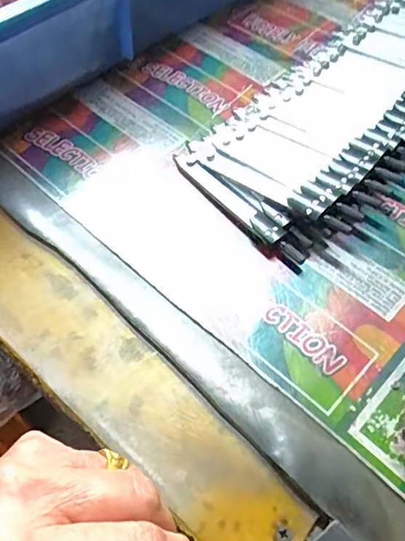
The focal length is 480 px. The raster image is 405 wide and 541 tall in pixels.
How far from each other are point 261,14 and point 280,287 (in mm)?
282

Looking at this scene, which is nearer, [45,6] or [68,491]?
[68,491]

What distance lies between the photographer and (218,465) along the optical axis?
215 millimetres

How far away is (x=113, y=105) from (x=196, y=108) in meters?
0.062

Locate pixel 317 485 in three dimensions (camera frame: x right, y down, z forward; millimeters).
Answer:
(51, 95, 211)

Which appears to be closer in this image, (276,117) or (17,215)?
(17,215)

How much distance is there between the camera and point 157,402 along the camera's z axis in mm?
228

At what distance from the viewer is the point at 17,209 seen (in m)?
0.290

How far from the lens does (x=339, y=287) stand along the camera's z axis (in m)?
0.277

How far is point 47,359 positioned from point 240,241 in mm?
133

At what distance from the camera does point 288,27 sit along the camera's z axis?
1.391 feet

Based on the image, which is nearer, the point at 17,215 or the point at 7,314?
the point at 7,314

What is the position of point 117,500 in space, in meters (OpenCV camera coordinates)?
(-0.029, 0.078, 0.156)

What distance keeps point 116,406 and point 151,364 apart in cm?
2.8

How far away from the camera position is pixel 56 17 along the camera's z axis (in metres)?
0.296

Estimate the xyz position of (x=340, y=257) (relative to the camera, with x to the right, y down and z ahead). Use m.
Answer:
(0.081, -0.008, 0.289)

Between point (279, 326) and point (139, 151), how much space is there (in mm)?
157

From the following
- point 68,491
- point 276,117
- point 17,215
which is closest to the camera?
point 68,491

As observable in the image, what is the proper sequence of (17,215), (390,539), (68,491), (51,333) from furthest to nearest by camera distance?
(17,215), (51,333), (390,539), (68,491)

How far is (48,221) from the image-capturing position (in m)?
0.286

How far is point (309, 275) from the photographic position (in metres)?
0.279

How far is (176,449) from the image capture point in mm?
216

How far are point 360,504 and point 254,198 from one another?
175 mm
